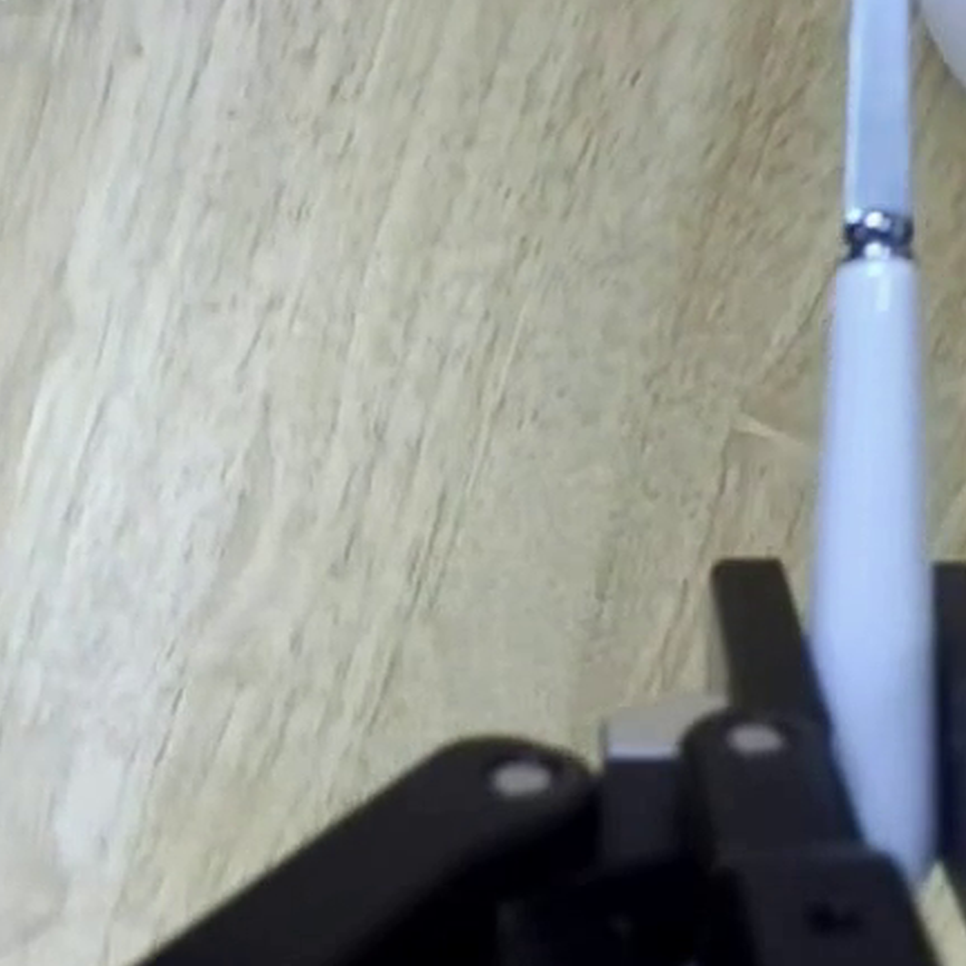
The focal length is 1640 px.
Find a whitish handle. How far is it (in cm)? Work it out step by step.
Position in the image: (873, 616)
Endpoints: (815, 570), (929, 566)
Apparent span = √((929 − 815)² + (570 − 566)²) = 114 px
Actual span ≈ 1.1 cm
Depth = focal length × actual span ÷ apparent span = 1640 × 1.1 ÷ 114 = 15.8 cm
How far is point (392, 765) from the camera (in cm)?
42.0
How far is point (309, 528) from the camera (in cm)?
39.2
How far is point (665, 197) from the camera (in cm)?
35.5
